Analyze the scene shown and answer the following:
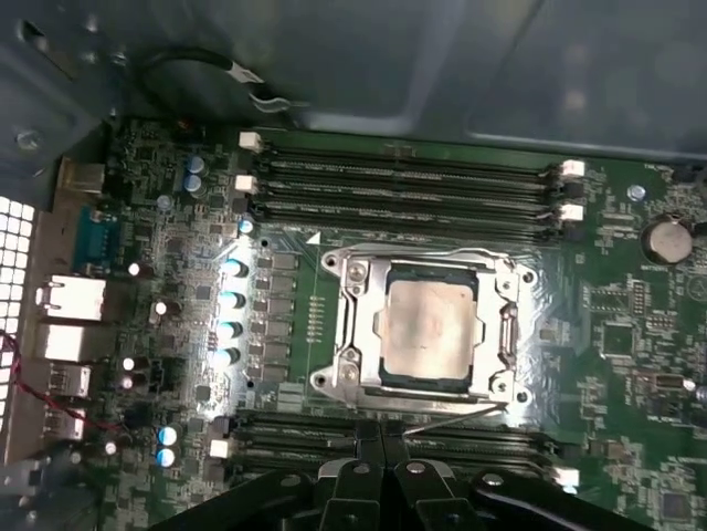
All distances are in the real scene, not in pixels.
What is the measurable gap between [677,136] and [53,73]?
0.244 m

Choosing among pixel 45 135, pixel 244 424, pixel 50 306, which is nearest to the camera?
pixel 45 135

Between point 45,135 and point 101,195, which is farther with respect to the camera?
point 101,195

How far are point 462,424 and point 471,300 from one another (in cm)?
5.7

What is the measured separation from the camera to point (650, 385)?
204mm

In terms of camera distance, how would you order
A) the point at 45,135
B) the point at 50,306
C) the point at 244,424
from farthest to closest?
1. the point at 244,424
2. the point at 50,306
3. the point at 45,135

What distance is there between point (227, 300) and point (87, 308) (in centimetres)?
5.5

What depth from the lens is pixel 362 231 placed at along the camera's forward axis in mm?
208

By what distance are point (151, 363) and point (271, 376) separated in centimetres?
5.2

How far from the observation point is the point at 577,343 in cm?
20.6

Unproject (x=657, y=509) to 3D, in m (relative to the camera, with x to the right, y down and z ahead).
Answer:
(0.141, 0.110, 0.199)

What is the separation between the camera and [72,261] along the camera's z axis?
192 millimetres

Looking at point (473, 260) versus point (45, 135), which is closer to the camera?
point (45, 135)

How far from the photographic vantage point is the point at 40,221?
17.3 centimetres

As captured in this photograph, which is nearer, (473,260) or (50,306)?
(50,306)

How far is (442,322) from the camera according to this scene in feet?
0.648

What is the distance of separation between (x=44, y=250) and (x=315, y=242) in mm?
112

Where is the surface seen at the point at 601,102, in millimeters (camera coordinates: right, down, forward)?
(98, -65, 169)

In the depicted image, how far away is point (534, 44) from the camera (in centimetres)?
13.8

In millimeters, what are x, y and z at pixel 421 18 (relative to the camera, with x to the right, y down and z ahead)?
(22, -77, 133)

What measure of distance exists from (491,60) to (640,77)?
53 millimetres

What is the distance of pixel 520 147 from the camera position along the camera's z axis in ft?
0.696

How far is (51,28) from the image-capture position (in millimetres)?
131
